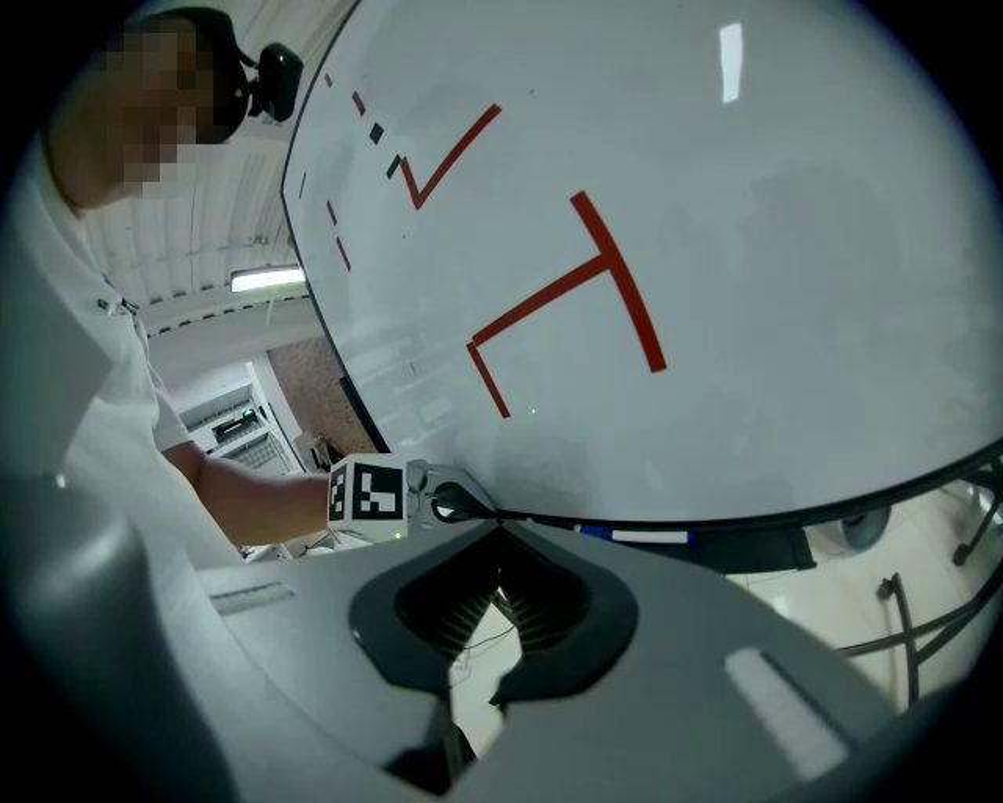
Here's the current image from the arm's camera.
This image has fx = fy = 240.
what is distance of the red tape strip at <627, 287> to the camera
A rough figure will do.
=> 0.13 meters
